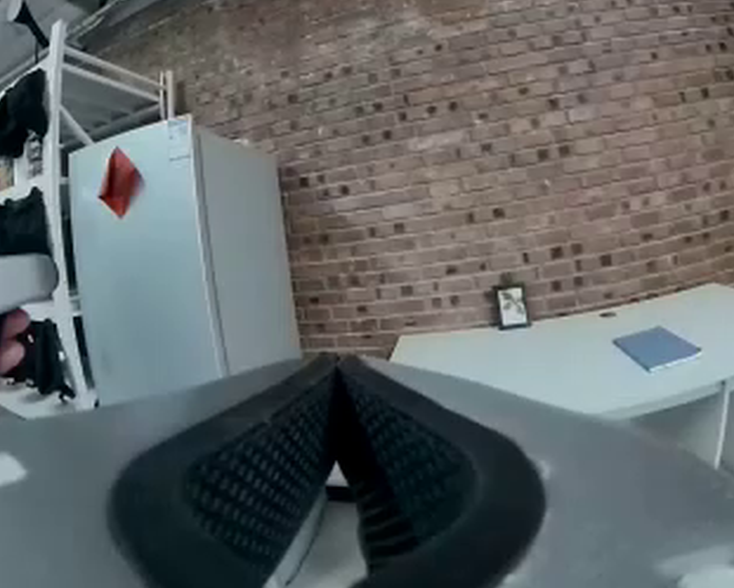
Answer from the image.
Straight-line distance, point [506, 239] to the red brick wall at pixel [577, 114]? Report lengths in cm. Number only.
50.3
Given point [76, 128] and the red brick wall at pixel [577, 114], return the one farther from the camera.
red brick wall at pixel [577, 114]
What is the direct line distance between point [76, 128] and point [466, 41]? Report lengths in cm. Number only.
138.4
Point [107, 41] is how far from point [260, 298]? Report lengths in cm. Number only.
172.2
